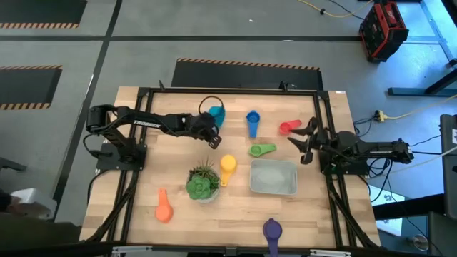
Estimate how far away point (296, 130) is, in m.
0.890
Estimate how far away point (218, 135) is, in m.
0.922
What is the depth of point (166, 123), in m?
0.785
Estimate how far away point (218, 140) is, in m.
0.911
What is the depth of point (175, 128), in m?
0.797
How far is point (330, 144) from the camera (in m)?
0.850
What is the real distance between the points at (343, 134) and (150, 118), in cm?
66.3
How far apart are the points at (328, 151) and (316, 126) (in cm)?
10.4
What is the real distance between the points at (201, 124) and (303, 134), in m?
0.407
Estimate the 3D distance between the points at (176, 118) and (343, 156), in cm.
66.7
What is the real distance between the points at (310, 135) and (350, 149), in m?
0.149
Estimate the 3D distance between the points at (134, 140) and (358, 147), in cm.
88.9
